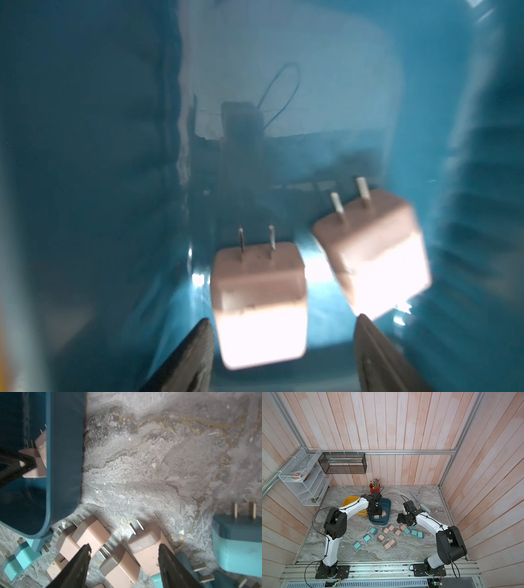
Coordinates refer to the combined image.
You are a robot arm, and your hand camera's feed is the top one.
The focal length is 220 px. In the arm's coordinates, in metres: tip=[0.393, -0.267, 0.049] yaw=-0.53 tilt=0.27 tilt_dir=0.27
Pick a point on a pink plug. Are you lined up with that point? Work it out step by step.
Pink plug: at (259, 288)
Spot straight below the gripper: (284, 324)
Gap right in the picture ~ -0.010 m
Gap up in the picture ~ 0.016 m
Picture right, in the arm's axes = (cos(yaw), sin(yaw)) = (cos(-0.53), sin(-0.53)) = (0.863, -0.506)
Picture up, in the arm's axes = (-sin(yaw), cos(yaw)) = (0.506, 0.863)
Move = gap right * picture right + gap up * picture up = -0.010 * (0.863, -0.506) + 0.016 * (0.506, 0.863) = (-0.001, 0.019) m
Goal = tip + move = (0.393, -0.267) + (-0.001, 0.019) = (0.392, -0.248) m
Length of the move = sqrt((-0.001)**2 + 0.019**2) = 0.019 m
Lined up (within 0.02 m)? 0.019 < 0.02, so yes
